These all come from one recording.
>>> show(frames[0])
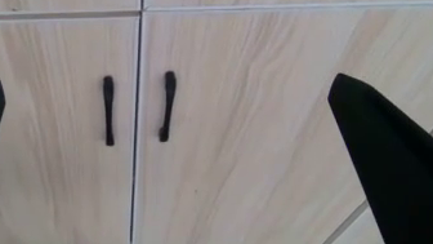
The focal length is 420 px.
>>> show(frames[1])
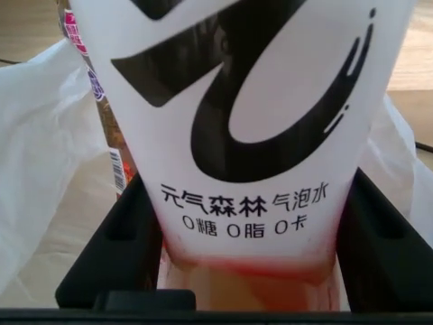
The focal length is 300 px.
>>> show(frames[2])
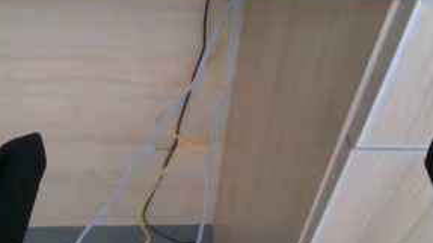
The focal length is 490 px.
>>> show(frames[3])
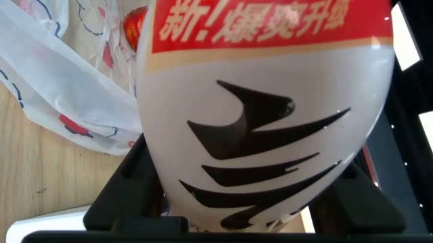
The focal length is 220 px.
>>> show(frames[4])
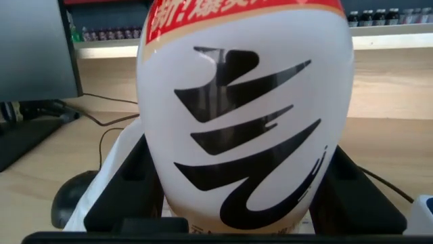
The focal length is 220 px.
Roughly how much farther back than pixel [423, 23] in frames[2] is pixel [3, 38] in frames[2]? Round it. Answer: 21 inches
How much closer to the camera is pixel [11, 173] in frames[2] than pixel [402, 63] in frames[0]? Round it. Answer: 19 inches
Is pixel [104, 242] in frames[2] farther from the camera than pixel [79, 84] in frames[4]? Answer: yes
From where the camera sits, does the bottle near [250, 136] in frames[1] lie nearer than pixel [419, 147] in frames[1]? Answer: yes
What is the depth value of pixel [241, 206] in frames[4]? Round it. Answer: 3 inches
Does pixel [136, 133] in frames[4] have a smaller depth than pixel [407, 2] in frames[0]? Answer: yes
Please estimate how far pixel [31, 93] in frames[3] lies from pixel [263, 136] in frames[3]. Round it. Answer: 6 inches
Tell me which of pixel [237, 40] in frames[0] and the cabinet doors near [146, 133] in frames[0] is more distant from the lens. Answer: the cabinet doors near [146, 133] in frames[0]
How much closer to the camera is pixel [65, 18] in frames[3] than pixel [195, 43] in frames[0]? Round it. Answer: 12 inches
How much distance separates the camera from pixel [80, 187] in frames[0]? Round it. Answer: 28 inches
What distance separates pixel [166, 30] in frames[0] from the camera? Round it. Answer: 19 inches
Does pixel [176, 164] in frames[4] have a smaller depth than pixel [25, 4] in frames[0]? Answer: yes
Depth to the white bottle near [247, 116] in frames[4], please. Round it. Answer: 2 inches
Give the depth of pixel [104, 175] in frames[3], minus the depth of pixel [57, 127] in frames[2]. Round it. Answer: -31 inches
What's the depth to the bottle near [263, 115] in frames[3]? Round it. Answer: 2 inches
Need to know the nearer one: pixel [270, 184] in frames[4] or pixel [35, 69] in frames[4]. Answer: pixel [270, 184] in frames[4]
